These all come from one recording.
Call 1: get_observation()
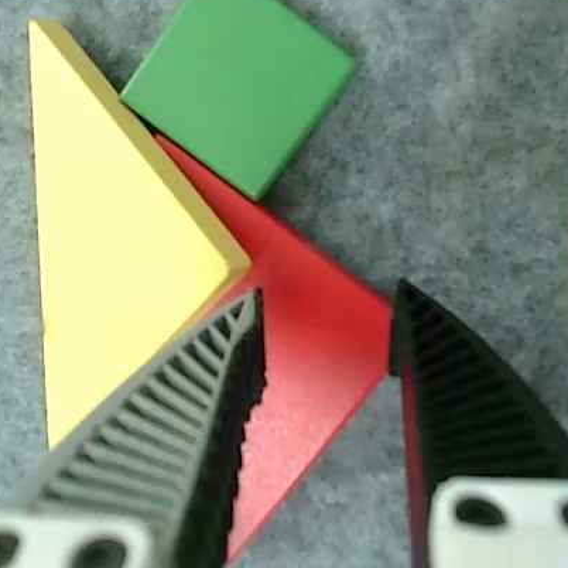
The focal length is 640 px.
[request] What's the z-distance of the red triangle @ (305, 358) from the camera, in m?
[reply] About 0.133m.
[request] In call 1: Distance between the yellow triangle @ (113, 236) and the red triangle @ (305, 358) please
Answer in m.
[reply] About 0.046m.
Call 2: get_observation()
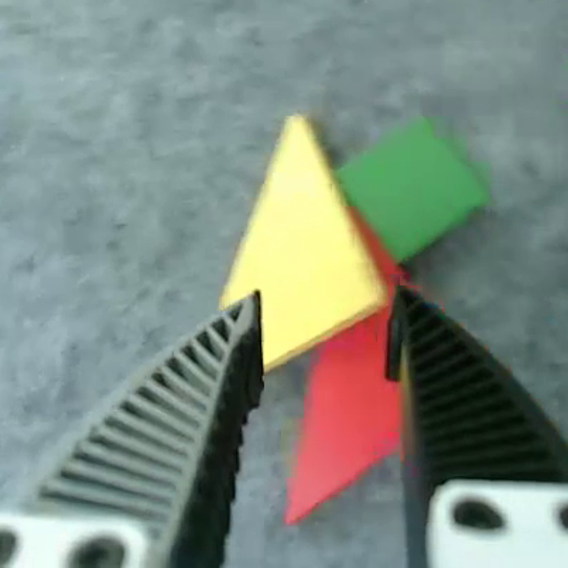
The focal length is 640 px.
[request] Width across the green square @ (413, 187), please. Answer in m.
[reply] About 0.037m.
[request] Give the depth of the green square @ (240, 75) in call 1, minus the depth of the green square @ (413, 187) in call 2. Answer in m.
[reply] -0.064m.
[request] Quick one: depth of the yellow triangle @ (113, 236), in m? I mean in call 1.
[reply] About 0.128m.
